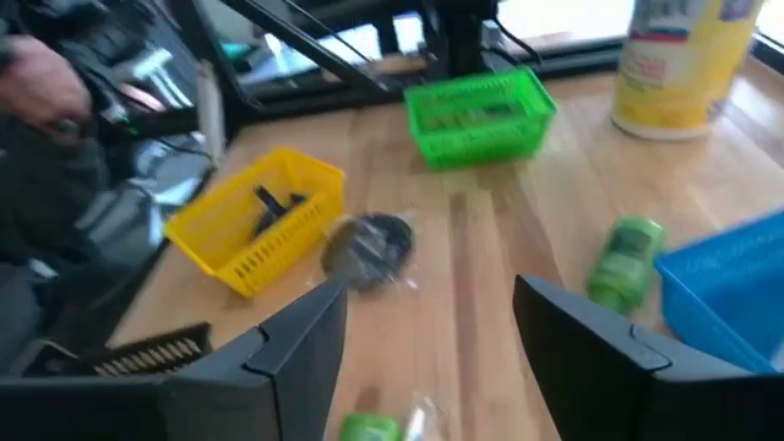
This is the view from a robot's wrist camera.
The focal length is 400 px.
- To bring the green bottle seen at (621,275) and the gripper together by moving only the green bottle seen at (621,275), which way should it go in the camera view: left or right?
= left
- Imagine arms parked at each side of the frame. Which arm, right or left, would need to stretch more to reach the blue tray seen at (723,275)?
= left
